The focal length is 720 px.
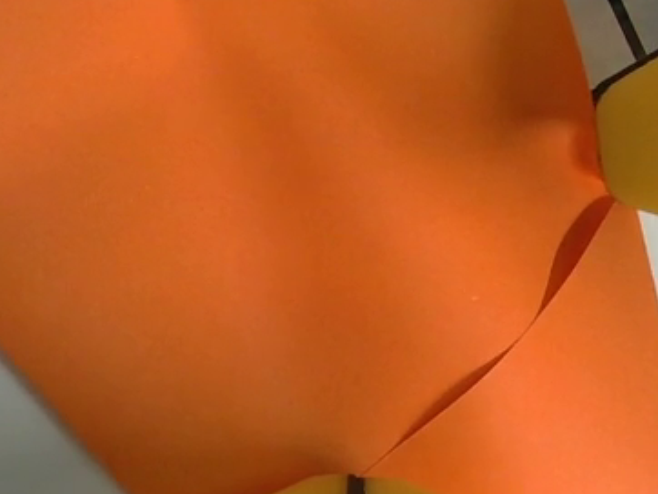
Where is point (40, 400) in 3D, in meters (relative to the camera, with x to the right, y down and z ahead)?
(-0.032, 0.017, 0.080)

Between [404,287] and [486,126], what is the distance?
3.1cm

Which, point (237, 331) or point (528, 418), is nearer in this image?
point (237, 331)

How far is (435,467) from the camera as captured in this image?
0.344 ft

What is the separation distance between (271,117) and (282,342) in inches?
1.18

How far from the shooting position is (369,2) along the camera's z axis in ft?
0.348

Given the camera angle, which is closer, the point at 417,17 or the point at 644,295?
the point at 417,17

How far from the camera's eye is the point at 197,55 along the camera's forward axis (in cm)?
9.2

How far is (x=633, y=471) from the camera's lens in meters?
0.127

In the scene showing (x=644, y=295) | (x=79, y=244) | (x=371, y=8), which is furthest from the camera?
(x=644, y=295)

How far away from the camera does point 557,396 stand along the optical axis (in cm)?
11.9

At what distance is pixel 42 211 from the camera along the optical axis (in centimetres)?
8.2

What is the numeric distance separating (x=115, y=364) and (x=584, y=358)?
0.260 ft

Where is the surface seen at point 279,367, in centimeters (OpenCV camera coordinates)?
(-0.7, 1.6, 9.4)

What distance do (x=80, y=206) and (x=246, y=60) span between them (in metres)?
0.029

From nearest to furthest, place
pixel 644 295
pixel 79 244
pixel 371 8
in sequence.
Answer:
pixel 79 244 < pixel 371 8 < pixel 644 295

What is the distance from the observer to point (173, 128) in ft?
0.296

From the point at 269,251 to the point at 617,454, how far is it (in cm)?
7.5

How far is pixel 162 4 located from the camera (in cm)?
9.0

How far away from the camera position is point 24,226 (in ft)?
0.265

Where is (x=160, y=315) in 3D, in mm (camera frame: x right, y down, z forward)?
(-20, 8, 87)
